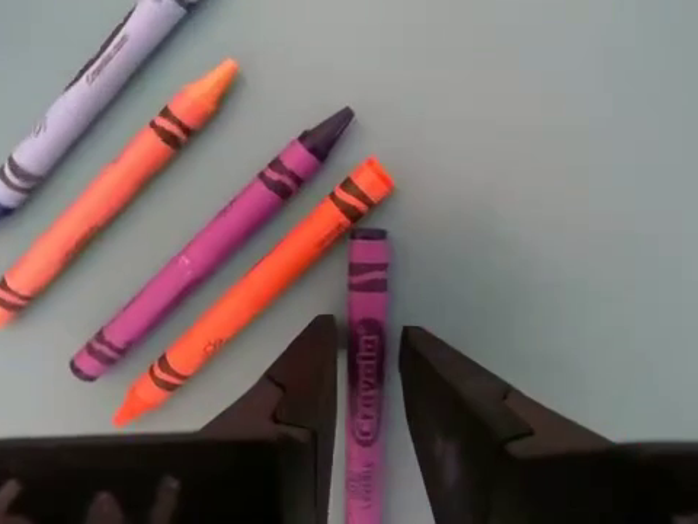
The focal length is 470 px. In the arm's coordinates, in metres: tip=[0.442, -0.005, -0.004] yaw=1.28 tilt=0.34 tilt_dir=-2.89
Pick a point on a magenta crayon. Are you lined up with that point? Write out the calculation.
Magenta crayon: pixel (367, 315)
Where the gripper would land: (386, 345)
Error right in the image ≈ -0.003 m
Error up in the image ≈ 0.009 m
Image right, in the arm's axes = (cos(yaw), sin(yaw)) = (cos(1.28), sin(1.28)) = (0.287, 0.958)
Image up, in the arm's axes = (-sin(yaw), cos(yaw)) = (-0.958, 0.287)
Move = error right × image right + error up × image up = -0.003 × (0.287, 0.958) + 0.009 × (-0.958, 0.287) = (-0.009, 0.000) m
Goal = tip + move = (0.442, -0.005) + (-0.009, 0.000) = (0.433, -0.005) m
Distance to move = √((-0.009)² + 0.000²) = 0.009 m
Lined up (within 0.02 m)? 0.009 < 0.02, so yes
